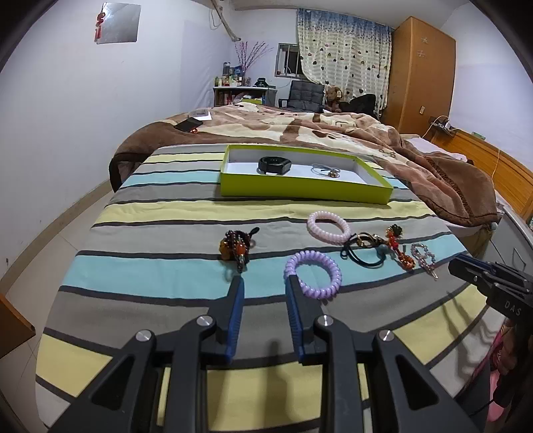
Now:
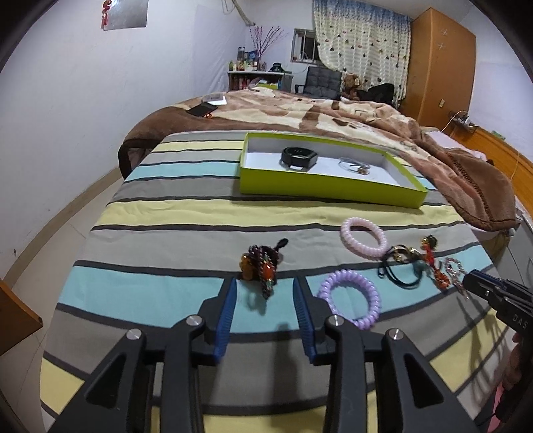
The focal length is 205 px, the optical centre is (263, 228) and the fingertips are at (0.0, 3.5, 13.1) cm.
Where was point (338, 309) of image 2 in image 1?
[304, 282]
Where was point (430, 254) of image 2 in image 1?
[393, 239]
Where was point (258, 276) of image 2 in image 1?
[234, 257]
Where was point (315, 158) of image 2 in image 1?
[289, 165]
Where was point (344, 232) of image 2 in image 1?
[309, 223]
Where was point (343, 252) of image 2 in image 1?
[309, 239]
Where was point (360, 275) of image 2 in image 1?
[322, 255]
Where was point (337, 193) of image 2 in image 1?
[306, 192]
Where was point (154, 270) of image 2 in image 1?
[148, 255]
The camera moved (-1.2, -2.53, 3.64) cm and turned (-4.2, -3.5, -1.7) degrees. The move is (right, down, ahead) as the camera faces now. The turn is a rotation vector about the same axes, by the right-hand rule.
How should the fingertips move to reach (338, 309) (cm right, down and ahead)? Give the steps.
Same point in image 1: (304, 282)
Lens distortion: too large to triangulate
Depth by eye ≈ 13.8 cm
Right of the camera ≈ 5.6 cm
Down from the camera ≈ 6.1 cm
From the fingertips = (right, down, depth) − fingertips = (5.6, 6.1, 13.8) − (0.0, 3.5, 13.1) = (5.6, 2.6, 0.7) cm
If I closed now, would that point be between the fingertips? no
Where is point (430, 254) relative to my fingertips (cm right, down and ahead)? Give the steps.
Same point in image 1: (393, 239)
Lens distortion: too large to triangulate
Depth by eye ≈ 16.8 cm
Right of the camera ≈ 18.2 cm
Down from the camera ≈ 2.8 cm
From the fingertips = (right, down, depth) − fingertips = (18.2, 2.8, 16.8) − (0.0, 3.5, 13.1) = (18.2, -0.7, 3.7) cm
If I closed now, would that point be between the fingertips? no
